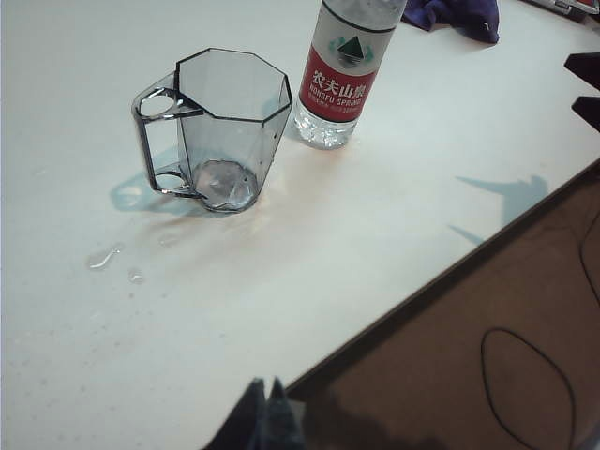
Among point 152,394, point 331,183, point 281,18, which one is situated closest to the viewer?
point 152,394

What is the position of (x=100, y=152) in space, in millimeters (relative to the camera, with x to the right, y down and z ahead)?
(-176, -63, 364)

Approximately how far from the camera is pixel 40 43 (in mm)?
430

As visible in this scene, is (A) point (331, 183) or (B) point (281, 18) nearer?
(A) point (331, 183)

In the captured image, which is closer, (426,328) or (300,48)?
(426,328)

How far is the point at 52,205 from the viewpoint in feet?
1.056

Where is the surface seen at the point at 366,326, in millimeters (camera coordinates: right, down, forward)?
(44, 76, 319)

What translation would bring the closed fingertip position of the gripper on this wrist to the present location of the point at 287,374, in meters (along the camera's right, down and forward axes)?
(-0.005, 0.061, 0.189)

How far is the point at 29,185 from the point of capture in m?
0.328

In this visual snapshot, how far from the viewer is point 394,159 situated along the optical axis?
17.56 inches

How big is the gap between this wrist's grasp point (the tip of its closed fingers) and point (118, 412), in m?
0.197

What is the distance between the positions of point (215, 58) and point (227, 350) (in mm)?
207

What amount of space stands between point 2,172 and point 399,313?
33.6cm

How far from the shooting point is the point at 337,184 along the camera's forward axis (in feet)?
1.330

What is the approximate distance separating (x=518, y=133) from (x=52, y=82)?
0.520m

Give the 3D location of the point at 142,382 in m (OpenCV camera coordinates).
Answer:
(-0.101, 0.095, 0.262)

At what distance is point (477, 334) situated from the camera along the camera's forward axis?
1.324 ft

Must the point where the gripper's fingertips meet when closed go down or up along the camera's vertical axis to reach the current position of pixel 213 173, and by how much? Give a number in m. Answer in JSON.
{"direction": "up", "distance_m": 0.078}

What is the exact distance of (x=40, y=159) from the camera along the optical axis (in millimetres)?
345

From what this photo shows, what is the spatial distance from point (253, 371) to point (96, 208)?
0.174 m

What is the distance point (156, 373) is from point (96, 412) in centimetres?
3.7

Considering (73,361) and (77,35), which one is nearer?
(73,361)

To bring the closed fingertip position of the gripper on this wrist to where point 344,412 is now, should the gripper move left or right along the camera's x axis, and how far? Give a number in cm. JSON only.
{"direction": "right", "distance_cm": 3.6}

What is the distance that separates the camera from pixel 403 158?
17.75 inches

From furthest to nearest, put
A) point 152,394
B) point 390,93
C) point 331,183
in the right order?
1. point 390,93
2. point 331,183
3. point 152,394

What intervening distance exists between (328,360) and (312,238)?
104 millimetres

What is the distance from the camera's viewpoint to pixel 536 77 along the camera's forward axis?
2.097 feet
